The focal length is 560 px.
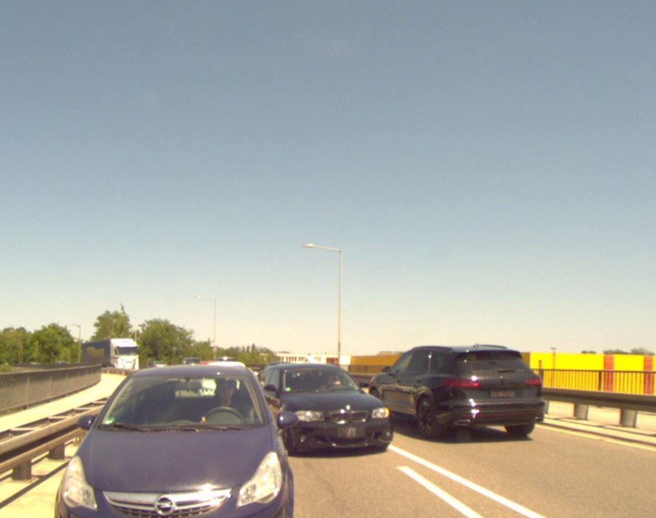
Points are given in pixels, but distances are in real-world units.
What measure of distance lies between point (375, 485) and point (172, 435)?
288 centimetres

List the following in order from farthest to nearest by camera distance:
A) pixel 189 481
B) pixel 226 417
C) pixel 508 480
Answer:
pixel 508 480 → pixel 226 417 → pixel 189 481

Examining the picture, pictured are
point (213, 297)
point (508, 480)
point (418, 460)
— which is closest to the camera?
point (508, 480)

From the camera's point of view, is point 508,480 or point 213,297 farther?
point 213,297

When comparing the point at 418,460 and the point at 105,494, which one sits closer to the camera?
the point at 105,494

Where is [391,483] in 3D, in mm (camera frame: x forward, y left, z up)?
(6957, -815, -2865)

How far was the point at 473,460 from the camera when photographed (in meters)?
8.56

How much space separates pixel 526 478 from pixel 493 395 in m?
1.65

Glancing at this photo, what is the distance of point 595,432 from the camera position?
11125mm

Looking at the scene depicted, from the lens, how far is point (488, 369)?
9.18 meters

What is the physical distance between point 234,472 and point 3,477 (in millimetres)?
2641

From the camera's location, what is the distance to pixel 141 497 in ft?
10.4

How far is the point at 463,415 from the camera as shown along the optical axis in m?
8.88

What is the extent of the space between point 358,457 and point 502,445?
2.81 m

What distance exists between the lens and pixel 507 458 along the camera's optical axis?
874cm

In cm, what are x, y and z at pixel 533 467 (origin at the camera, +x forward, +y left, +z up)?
(807, -294, -301)

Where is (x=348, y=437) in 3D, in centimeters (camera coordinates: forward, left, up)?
(809, -29, -262)

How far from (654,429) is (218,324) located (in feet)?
184

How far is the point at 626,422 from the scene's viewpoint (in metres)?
10.7

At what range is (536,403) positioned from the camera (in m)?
9.07

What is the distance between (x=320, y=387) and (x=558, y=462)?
411 centimetres

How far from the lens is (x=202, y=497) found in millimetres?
3280

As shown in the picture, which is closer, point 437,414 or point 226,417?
point 226,417
